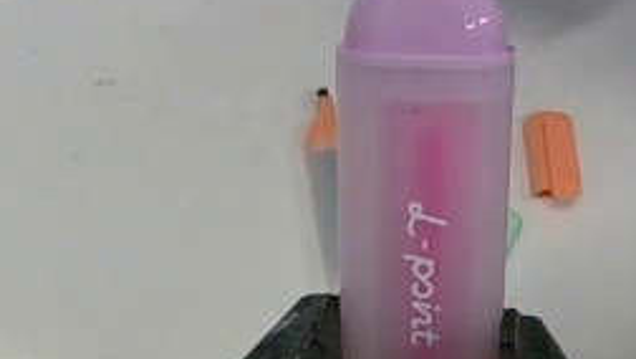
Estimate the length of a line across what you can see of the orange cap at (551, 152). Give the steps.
Actual size ≈ 4.3 cm
Opposite edges: (546, 111), (558, 199)
Size in the image = √((558 − 546)² + (199 − 111)²) = 89 px
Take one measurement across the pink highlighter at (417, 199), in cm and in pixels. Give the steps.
Actual size ≈ 2.2 cm
Opposite edges: (341, 199), (506, 199)
Size in the image = 506 − 341 = 165 px
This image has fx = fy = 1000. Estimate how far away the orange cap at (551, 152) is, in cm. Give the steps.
Depth = focal length × actual size ÷ size in the image = 1000 × 4.3 ÷ 89 = 48.3 cm
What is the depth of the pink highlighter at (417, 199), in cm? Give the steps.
Depth = focal length × actual size ÷ size in the image = 1000 × 2.2 ÷ 165 = 13.3 cm
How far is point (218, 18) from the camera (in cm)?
43.6
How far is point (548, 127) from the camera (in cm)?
46.1
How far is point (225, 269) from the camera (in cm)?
40.3
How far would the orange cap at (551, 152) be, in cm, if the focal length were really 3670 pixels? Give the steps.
Depth = focal length × actual size ÷ size in the image = 3670 × 4.3 ÷ 89 = 177.3 cm
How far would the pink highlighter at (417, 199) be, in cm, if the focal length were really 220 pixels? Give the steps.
Depth = focal length × actual size ÷ size in the image = 220 × 2.2 ÷ 165 = 2.9 cm
